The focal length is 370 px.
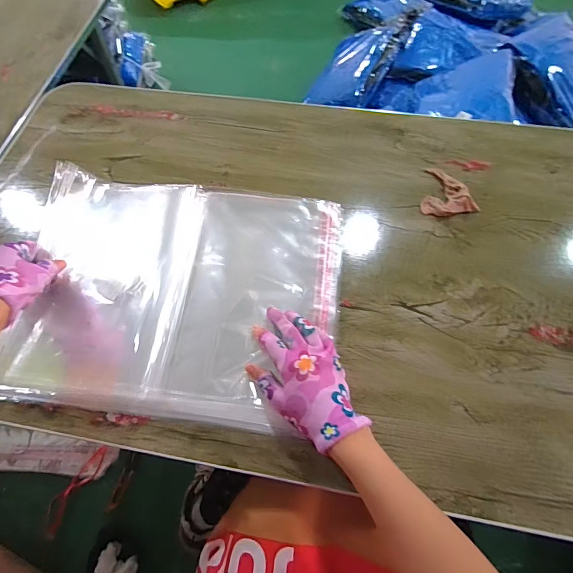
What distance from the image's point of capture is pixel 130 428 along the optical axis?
0.42 meters

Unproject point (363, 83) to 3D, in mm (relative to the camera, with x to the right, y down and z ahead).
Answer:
(233, -628, 1124)

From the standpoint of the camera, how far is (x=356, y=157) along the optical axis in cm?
60.2

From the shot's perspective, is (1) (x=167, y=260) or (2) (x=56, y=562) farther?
(2) (x=56, y=562)

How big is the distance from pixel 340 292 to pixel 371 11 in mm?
1496

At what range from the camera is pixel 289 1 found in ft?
5.48

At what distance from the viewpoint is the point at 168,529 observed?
0.78 m

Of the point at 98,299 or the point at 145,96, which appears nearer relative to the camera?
the point at 98,299

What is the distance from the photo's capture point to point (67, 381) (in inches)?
17.21

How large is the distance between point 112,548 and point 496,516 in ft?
2.38

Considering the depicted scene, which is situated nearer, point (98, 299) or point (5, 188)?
point (98, 299)

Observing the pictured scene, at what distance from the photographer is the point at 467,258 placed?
52.5 centimetres

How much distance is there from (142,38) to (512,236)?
4.494 feet

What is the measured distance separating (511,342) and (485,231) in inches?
6.54

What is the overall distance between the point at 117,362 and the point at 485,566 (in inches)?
16.56

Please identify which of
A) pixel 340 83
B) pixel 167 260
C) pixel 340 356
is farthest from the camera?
pixel 340 83

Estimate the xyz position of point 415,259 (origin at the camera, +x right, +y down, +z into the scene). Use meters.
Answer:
(0.180, -0.038, 0.521)

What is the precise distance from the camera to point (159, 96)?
0.68 meters

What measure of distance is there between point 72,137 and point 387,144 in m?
0.55

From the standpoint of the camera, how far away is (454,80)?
1.03 m

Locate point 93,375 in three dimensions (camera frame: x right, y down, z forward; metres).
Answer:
(-0.237, 0.108, 0.439)

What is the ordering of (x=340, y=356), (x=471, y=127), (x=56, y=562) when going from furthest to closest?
1. (x=56, y=562)
2. (x=471, y=127)
3. (x=340, y=356)

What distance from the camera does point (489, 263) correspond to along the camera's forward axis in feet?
1.71
